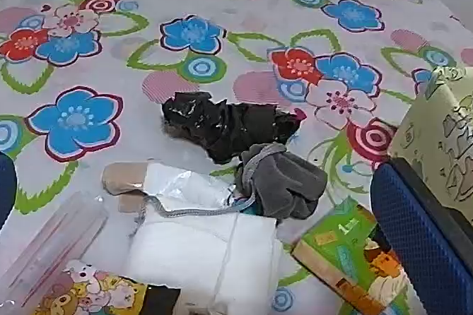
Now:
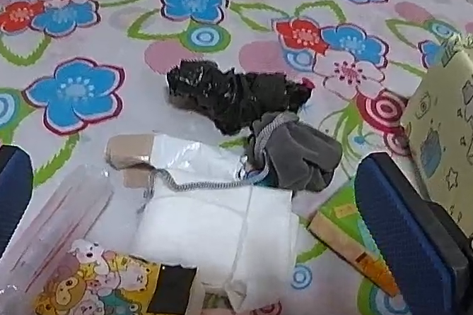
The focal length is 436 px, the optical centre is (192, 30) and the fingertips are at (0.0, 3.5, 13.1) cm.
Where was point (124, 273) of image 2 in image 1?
[113, 292]
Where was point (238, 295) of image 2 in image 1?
out of view
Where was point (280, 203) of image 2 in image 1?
[264, 230]
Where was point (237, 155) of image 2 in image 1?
[227, 184]
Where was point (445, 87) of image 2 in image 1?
[428, 120]
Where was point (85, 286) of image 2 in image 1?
[77, 303]
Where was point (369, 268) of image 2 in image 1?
[349, 293]
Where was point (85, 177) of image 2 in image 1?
[81, 202]
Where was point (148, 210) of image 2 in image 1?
[139, 234]
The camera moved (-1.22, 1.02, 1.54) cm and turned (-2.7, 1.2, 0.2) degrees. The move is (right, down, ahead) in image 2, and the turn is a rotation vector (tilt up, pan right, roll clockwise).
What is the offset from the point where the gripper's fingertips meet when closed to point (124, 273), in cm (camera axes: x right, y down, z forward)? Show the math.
Match in image 1: (113, 292)
Lens distortion: too large to triangulate
Depth by eye: about 18.8 cm
Right of the camera: about -3.4 cm
Down from the camera: about 11.9 cm
From the fingertips = (right, down, depth) - fingertips = (-3.4, 11.9, 18.8) - (0.0, 3.5, 13.1) = (-3.4, 8.4, 5.7) cm
If I closed now, would that point be between the fingertips? no
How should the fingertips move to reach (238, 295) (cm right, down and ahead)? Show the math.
Match in image 1: out of view, so can't triangulate
Depth by eye: about 19.0 cm
Right of the camera: about 2.3 cm
Down from the camera: about 13.4 cm
From the fingertips = (right, down, depth) - fingertips = (2.3, 13.4, 19.0) - (0.0, 3.5, 13.1) = (2.3, 9.9, 5.9) cm
If I closed now, would that point be between the fingertips? no
